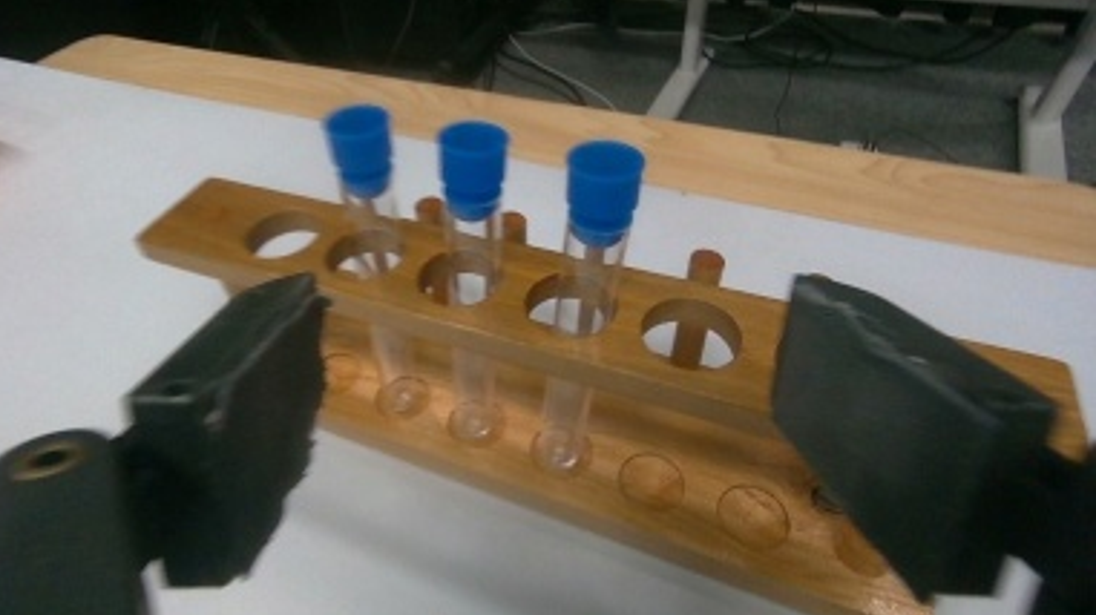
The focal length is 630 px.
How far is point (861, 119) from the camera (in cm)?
144.6
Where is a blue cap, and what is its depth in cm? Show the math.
Position in the image: (470, 139)
Opposite edges: (473, 122), (473, 219)
Apparent size = 219 − 122 = 97 px
True size ≈ 2.3 cm
Depth = focal length × true size / apparent size = 630 × 2.3 / 97 = 14.9 cm
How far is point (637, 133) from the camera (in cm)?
39.7
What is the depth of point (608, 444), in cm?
20.5
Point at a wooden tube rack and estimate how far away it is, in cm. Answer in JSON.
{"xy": [694, 487], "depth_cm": 19.2}
